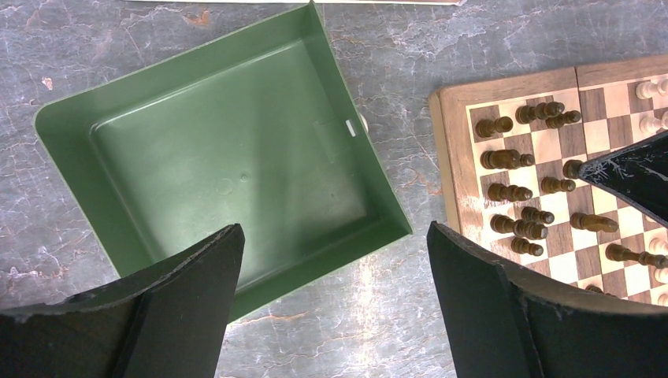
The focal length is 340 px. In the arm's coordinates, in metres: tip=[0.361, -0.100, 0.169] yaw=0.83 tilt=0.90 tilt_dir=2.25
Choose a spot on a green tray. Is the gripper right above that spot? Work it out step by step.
Green tray: at (217, 141)
Going straight down, the gripper lands at: (303, 211)
Offset right in the image ≈ -0.072 m
Offset up in the image ≈ 0.060 m
Image right, in the arm's axes = (cos(yaw), sin(yaw)) = (cos(0.83), sin(0.83)) = (0.675, 0.738)
Image up, in the arm's axes = (-sin(yaw), cos(yaw)) = (-0.738, 0.675)
Move = offset right × image right + offset up × image up = -0.072 × (0.675, 0.738) + 0.060 × (-0.738, 0.675) = (-0.093, -0.013) m
New position = tip + move = (0.361, -0.100) + (-0.093, -0.013) = (0.268, -0.113) m
Length of the move = √((-0.093)² + (-0.013)²) = 0.094 m
Lined up (within 0.02 m)? 0.094 ≥ 0.02, so no
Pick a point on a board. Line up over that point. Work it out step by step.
Board: at (595, 88)
Going straight down, the gripper lands at: (303, 211)
Offset right in the image ≈ 0.281 m
Offset up in the image ≈ 0.118 m
Image right, in the arm's axes = (cos(yaw), sin(yaw)) = (cos(0.83), sin(0.83)) = (0.675, 0.738)
Image up, in the arm's axes = (-sin(yaw), cos(yaw)) = (-0.738, 0.675)
Move = offset right × image right + offset up × image up = 0.281 × (0.675, 0.738) + 0.118 × (-0.738, 0.675) = (0.103, 0.287) m
New position = tip + move = (0.361, -0.100) + (0.103, 0.287) = (0.464, 0.187) m
Length of the move = √(0.103² + 0.287²) = 0.305 m
Lined up already (within 0.02 m)? 0.305 ≥ 0.02, so no
